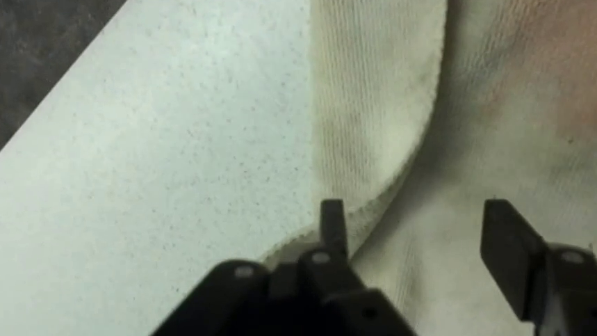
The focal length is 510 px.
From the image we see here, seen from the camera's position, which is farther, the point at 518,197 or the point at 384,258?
the point at 384,258

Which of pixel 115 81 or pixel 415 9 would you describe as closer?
pixel 415 9

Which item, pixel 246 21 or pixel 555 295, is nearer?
pixel 555 295

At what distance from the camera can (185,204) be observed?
33.7cm

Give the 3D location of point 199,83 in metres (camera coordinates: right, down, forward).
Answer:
(-0.056, -0.048, 0.290)

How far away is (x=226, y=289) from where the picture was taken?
0.112m

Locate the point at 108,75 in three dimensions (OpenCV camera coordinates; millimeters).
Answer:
(-118, -58, 321)

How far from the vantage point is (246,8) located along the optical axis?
255mm

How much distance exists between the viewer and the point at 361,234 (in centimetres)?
25.6

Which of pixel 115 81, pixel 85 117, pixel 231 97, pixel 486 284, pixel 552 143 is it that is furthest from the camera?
pixel 85 117

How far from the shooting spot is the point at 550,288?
112mm

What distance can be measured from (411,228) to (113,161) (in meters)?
0.210

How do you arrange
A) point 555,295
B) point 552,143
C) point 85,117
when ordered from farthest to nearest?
point 85,117 → point 552,143 → point 555,295

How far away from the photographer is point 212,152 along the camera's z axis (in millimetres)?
306

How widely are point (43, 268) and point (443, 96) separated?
39.3cm

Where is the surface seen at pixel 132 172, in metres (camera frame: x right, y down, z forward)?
(-0.112, 0.003, 0.348)

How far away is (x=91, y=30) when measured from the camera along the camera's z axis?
1.666 metres

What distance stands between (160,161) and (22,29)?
180.5 centimetres

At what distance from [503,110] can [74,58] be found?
1.797 metres

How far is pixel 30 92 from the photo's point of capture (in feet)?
6.397

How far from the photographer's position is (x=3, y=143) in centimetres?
217.9

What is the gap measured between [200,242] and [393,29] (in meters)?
0.198
